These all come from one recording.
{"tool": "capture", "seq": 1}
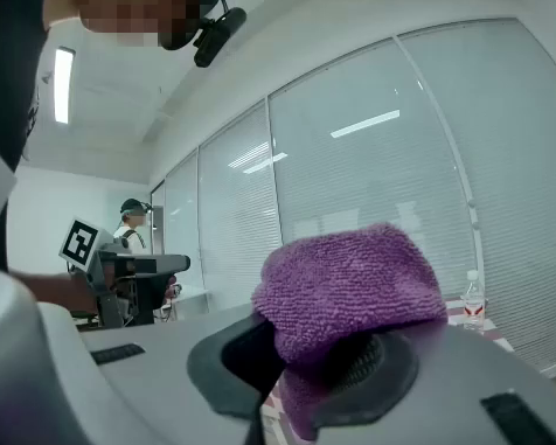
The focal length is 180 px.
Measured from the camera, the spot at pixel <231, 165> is 1.564 m away.
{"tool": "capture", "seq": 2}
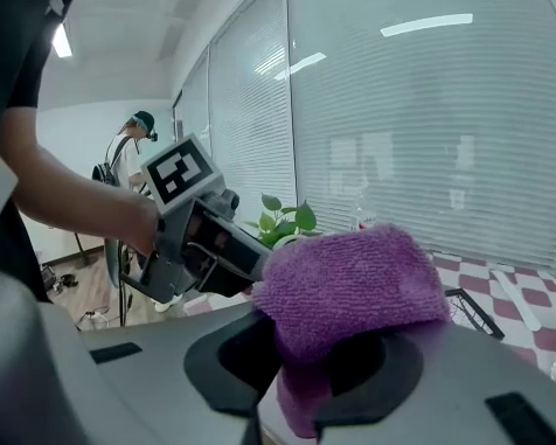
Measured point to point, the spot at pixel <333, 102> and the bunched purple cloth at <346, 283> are 0.752 m apart.
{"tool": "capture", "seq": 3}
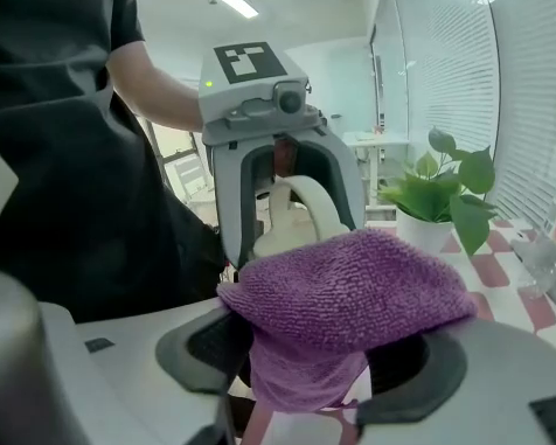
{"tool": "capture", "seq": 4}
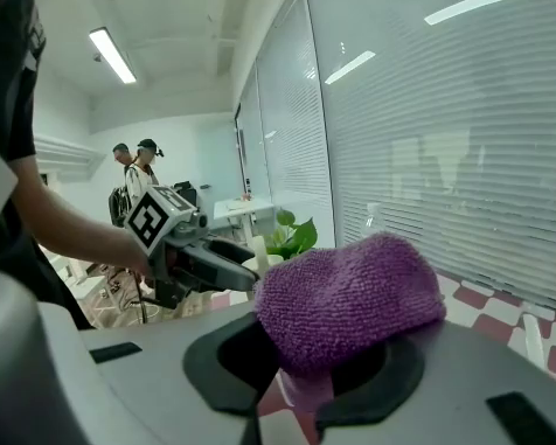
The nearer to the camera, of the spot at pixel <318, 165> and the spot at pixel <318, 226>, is the spot at pixel <318, 165>.
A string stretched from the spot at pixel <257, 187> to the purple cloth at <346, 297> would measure 2.407 m.
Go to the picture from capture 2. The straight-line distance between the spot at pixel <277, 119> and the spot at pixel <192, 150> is 0.824 m.
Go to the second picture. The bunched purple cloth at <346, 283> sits 0.061 m from the camera.
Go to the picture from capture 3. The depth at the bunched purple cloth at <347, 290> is 0.060 m.
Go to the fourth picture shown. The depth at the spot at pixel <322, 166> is 0.868 m.
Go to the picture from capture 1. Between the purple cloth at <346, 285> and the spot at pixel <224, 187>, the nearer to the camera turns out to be the purple cloth at <346, 285>.
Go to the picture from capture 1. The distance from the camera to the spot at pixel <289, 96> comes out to 1.197 m.
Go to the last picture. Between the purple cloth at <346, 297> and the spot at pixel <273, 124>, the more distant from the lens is the spot at pixel <273, 124>.
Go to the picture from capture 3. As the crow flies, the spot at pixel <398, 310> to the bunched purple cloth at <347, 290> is 0.021 m.
